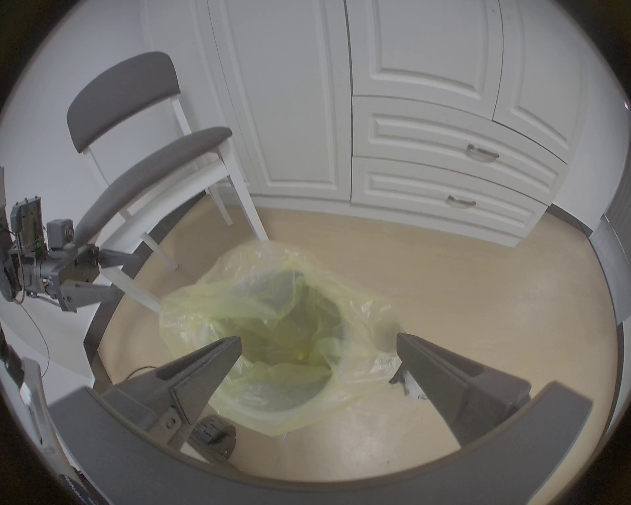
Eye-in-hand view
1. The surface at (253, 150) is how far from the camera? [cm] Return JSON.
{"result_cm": 57.1}
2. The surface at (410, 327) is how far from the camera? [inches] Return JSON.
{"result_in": 16.2}
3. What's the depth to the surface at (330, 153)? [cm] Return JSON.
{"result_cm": 51.0}
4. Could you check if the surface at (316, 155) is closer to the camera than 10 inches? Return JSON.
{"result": false}
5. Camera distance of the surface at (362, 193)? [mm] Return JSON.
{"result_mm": 592}
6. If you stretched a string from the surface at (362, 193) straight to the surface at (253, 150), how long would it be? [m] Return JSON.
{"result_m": 0.448}
